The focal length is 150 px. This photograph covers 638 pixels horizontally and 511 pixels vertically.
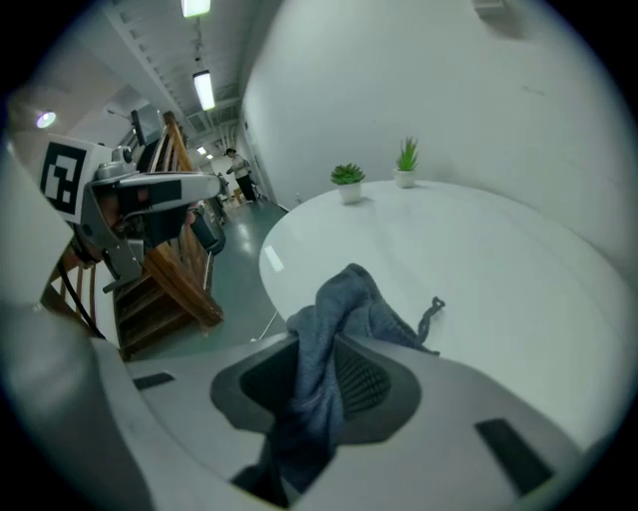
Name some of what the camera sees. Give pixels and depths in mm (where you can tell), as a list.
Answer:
- cloth (334, 329): 100 mm
- tabletop (479, 269)

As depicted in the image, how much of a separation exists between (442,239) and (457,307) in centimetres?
11.6

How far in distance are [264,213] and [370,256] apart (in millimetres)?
2933

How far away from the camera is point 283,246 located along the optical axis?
0.828 feet

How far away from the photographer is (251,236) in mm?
2083

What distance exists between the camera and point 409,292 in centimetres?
13.6

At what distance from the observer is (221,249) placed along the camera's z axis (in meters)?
1.98

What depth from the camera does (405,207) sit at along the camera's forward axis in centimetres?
27.8

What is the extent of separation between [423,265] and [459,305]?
6.0 cm

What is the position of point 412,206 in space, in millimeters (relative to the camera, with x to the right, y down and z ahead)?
(187, -107, 276)

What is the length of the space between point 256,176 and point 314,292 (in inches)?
158.34

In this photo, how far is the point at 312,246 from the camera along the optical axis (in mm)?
234

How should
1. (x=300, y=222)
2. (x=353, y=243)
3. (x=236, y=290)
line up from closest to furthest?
(x=353, y=243)
(x=300, y=222)
(x=236, y=290)

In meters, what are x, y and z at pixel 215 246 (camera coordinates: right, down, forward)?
(-1.505, -0.166, 1.886)

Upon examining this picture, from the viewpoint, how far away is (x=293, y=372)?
0.09 m

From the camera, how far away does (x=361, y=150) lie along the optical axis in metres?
0.66

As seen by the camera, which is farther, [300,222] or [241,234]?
[241,234]

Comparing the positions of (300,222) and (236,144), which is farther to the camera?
(236,144)
